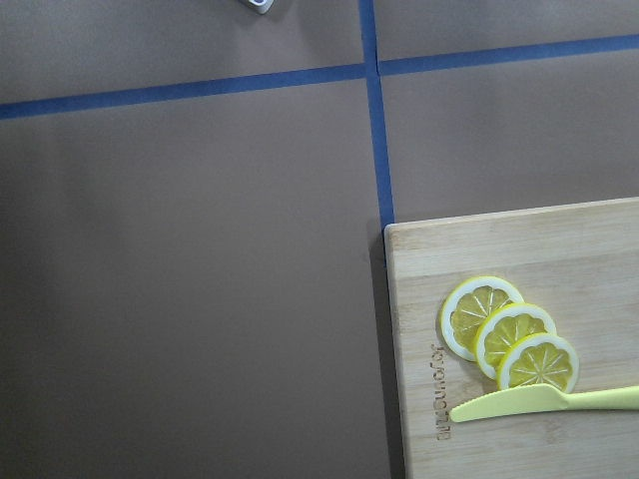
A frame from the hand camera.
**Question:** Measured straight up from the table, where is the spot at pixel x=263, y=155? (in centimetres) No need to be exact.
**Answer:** 0 centimetres

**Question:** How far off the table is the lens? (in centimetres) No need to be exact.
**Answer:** 33 centimetres

